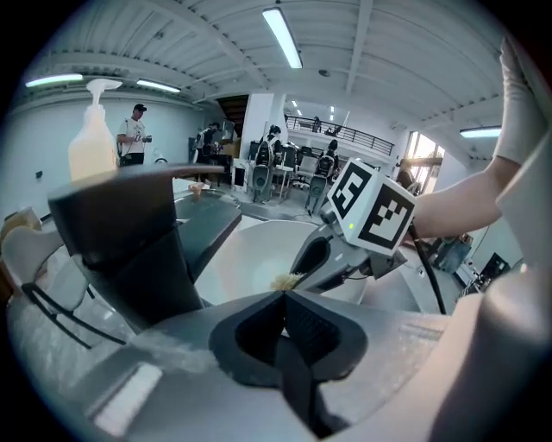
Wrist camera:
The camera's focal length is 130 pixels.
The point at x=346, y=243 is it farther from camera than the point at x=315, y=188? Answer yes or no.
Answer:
no
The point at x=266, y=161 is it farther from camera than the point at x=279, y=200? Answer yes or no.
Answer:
no
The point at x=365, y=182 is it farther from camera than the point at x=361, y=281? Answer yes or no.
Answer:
no
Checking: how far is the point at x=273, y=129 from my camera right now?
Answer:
2.07 m
